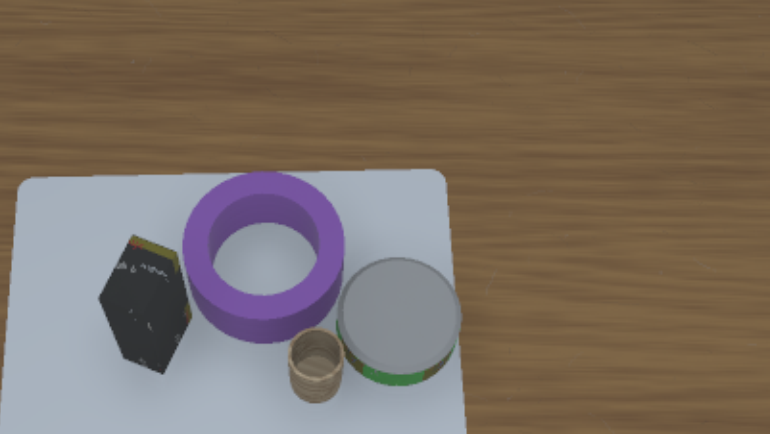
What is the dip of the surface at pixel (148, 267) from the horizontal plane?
about 0°
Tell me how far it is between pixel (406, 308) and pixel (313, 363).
about 76 mm
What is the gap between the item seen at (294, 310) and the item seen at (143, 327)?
about 7 mm
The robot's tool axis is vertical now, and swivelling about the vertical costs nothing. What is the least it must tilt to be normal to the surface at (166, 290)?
about 89°
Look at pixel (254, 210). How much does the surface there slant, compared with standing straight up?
about 0°
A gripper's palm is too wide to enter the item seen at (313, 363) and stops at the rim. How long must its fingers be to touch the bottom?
about 50 mm
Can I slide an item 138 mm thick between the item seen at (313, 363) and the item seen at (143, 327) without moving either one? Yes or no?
no
